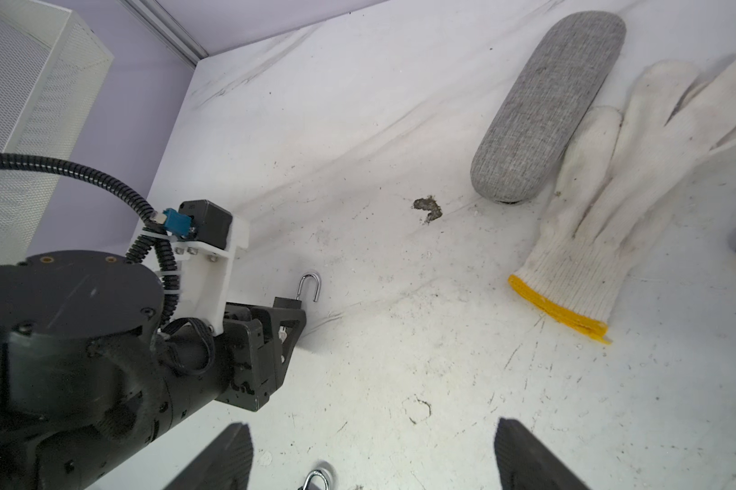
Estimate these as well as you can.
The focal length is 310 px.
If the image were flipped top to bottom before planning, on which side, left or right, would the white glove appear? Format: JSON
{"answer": "right"}
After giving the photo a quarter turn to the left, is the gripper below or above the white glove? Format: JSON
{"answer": "below"}
